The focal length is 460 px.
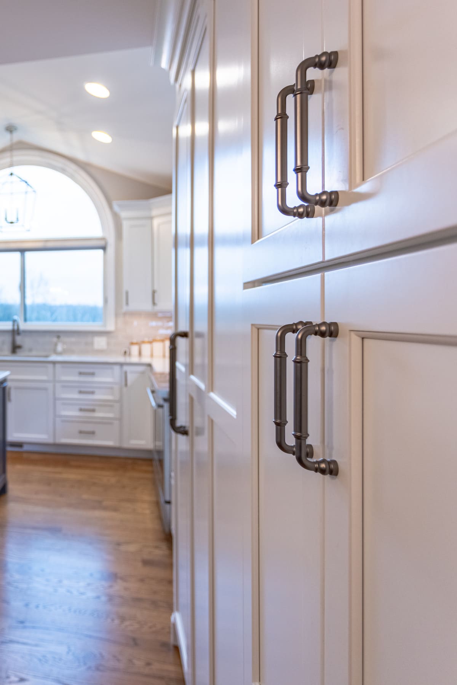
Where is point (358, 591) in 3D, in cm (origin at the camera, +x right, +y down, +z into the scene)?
(11, 22, 40)

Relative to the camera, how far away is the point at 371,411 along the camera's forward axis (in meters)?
0.38

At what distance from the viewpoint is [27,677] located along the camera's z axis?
163cm

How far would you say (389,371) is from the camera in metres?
0.35

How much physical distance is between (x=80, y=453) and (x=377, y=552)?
4446 mm

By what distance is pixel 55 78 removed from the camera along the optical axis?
10.5ft

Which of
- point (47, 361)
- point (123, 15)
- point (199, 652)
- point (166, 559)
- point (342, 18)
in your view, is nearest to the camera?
point (342, 18)

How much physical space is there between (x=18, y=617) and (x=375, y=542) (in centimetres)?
215

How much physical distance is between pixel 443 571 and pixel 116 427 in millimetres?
4208

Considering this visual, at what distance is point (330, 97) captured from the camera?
0.43 m

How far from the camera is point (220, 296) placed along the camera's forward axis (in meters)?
0.98

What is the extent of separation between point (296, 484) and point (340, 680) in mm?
189

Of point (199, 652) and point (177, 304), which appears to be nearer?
point (199, 652)

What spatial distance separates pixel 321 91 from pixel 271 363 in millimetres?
333

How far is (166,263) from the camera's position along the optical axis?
4391 millimetres

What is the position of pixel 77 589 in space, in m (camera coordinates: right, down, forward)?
(-0.72, 1.18, 2.18)

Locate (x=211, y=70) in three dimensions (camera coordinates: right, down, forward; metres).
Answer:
(-0.04, -0.63, 1.05)

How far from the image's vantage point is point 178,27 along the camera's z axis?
56.5 inches

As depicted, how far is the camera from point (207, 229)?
3.70 feet

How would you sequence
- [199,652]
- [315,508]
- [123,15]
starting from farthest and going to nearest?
[123,15]
[199,652]
[315,508]

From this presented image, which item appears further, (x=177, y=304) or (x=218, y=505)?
(x=177, y=304)

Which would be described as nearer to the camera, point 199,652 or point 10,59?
point 199,652

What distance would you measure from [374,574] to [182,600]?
150cm
